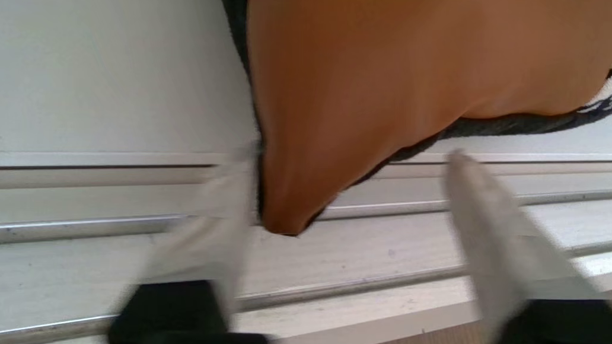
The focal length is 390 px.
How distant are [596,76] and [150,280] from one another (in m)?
0.225

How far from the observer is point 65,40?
0.698 ft

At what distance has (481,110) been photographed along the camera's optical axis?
173mm

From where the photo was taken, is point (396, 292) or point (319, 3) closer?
point (319, 3)

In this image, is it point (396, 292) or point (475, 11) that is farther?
point (396, 292)

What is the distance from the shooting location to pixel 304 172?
0.450 ft

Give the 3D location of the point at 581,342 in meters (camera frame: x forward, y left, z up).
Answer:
(0.076, -0.056, -0.035)

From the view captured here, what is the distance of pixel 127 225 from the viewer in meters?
0.198

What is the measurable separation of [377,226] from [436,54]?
13.1cm

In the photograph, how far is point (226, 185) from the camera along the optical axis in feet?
0.410

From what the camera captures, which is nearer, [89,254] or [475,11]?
[475,11]

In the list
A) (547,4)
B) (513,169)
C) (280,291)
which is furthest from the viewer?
(513,169)

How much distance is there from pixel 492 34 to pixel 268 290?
0.534ft

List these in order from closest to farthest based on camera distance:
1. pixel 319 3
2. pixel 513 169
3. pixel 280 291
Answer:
pixel 319 3
pixel 280 291
pixel 513 169

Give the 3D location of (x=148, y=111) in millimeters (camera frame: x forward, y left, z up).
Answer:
(219, 88, 34)

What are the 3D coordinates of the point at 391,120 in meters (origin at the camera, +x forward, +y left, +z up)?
(0.139, -0.031, 0.019)

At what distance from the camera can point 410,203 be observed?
0.845 feet

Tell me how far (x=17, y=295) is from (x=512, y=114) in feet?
0.815

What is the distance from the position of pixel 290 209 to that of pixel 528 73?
0.122 m

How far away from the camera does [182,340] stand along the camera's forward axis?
75 mm

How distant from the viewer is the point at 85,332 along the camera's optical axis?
180 mm

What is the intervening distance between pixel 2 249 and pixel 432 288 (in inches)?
9.12

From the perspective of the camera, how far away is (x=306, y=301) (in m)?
0.216
